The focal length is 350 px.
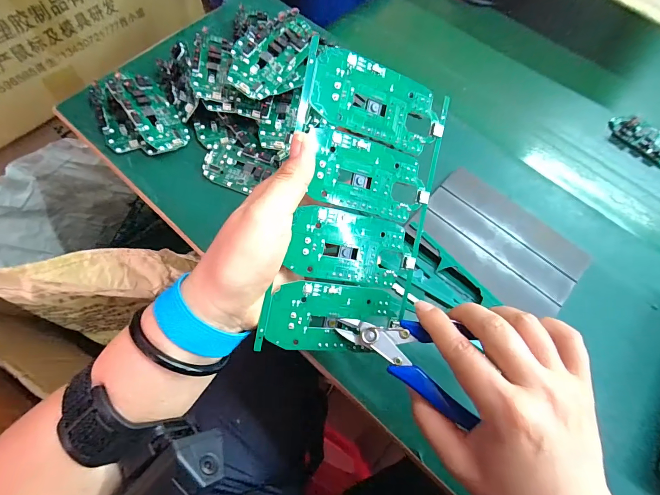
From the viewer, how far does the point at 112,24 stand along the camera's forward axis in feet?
1.624

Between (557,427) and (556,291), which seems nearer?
(557,427)

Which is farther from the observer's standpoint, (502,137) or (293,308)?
(502,137)

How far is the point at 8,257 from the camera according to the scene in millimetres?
538

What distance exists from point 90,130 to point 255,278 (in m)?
0.304

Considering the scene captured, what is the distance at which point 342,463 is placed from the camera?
2.233 ft

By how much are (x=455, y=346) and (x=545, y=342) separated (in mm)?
51

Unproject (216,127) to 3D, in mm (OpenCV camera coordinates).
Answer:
(-119, -127, 365)

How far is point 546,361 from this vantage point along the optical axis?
19.4 centimetres

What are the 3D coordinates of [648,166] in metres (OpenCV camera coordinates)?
(0.359, -0.092, 0.389)

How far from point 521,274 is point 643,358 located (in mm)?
123

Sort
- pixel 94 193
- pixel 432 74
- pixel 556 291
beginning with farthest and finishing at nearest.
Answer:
pixel 94 193 → pixel 432 74 → pixel 556 291

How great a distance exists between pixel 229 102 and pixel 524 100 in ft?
1.147

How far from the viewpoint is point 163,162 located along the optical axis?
353mm

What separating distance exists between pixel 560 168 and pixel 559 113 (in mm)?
88

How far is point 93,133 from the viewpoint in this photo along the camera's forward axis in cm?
35.7

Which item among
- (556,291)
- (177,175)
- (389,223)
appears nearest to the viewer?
(389,223)

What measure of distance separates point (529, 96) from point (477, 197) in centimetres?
18.6

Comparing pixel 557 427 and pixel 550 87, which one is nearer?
pixel 557 427

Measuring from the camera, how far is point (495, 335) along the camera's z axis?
0.197m

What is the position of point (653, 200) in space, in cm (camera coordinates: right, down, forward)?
(34.1, -5.0, 36.4)

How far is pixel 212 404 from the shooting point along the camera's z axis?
0.398 m

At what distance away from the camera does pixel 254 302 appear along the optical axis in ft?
0.657
